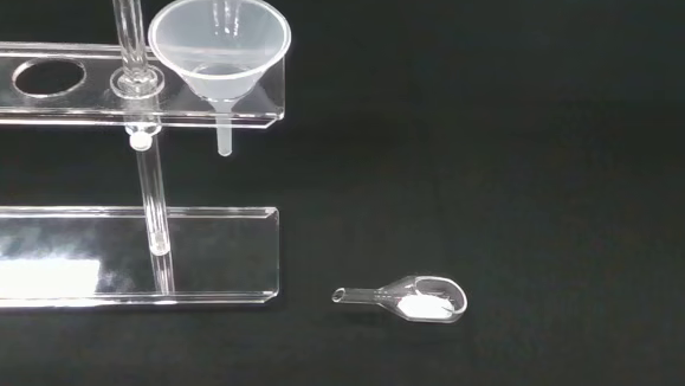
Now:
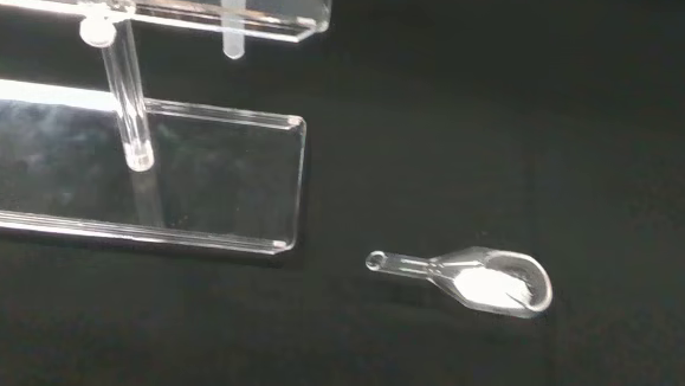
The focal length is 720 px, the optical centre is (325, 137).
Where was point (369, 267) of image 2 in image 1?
[334, 300]
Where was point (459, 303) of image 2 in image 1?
[402, 318]
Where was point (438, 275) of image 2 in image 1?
[384, 299]
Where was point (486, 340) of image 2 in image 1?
[424, 342]
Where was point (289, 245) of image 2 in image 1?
[274, 293]
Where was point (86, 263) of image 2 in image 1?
[128, 321]
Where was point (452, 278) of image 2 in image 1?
[394, 300]
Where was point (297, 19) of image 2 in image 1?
[265, 114]
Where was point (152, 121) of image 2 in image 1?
[165, 222]
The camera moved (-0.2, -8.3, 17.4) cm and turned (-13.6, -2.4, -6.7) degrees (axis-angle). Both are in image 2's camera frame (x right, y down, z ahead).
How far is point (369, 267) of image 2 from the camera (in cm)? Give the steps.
Match in image 1: (334, 300)
Lens distortion: small
Without the rotation = (334, 300) rotated by (13.6, 2.4, 6.7) degrees = (355, 129)
Parallax in y = 129 - 267 = -138 px
Pixels from centre = 129 - 137 = -8 px
Depth = (focal length · move down - pixels from centre · move ahead) / parallax = (720 · (-8.3) - (-8) · 17.4) / (-138) = (-5976 - (-139.2)) / (-138) = -5836.8 / (-138) = 42.3 cm
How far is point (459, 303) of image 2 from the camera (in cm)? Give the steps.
Match in image 1: (402, 318)
Lens distortion: small
Without the rotation = (402, 318) rotated by (13.6, 2.4, 6.7) degrees = (419, 153)
Parallax in y = 153 - 303 = -150 px
Pixels from centre = 153 - 137 = 16 px
Depth = (focal length · move down - pixels from centre · move ahead) / parallax = (720 · (-8.3) - 16 · 17.4) / (-150) = (-5976 - 278.4) / (-150) = -6254.4 / (-150) = 41.7 cm
